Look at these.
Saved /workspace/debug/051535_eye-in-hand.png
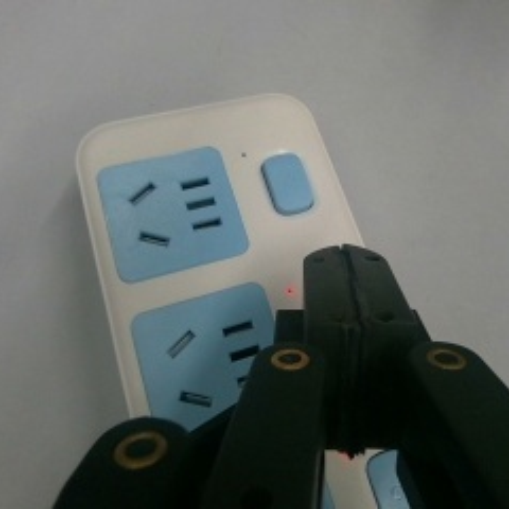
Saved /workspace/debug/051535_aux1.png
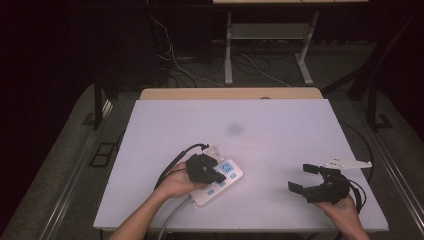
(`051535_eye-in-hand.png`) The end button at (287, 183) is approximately 0.012 m in width.
